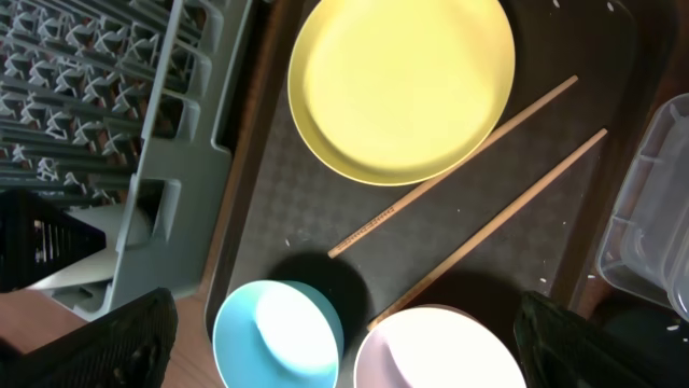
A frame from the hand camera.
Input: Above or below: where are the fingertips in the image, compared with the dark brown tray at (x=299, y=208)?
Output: below
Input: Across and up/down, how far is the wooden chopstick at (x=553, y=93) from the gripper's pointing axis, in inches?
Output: 6.2in right / 1.2in up
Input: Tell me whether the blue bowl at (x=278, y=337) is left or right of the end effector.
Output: left
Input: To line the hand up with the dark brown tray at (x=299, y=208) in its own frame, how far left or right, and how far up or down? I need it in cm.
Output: 4.1cm left / 8.0cm down
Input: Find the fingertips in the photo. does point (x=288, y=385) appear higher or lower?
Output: lower
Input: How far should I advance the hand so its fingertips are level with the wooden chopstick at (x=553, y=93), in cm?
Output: around 19.6cm
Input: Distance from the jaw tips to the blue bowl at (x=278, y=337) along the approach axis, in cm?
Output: around 17.6cm
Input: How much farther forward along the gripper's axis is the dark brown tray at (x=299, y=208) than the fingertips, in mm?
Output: around 223mm
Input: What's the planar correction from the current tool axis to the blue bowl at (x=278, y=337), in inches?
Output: 2.4in left / 7.7in down
